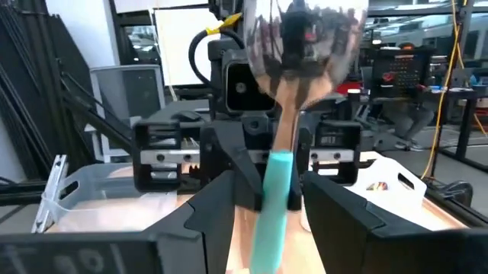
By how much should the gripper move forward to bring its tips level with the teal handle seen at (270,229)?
6 mm.
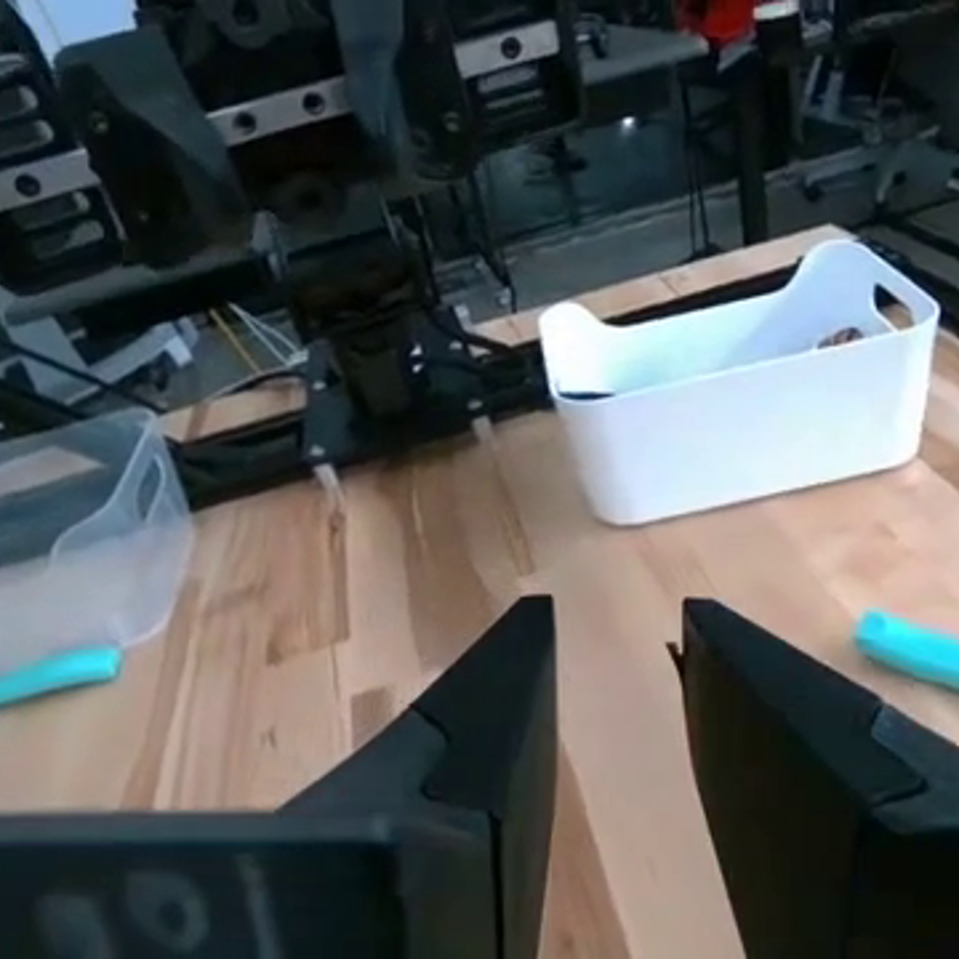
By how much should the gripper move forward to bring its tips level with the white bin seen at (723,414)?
311 mm.
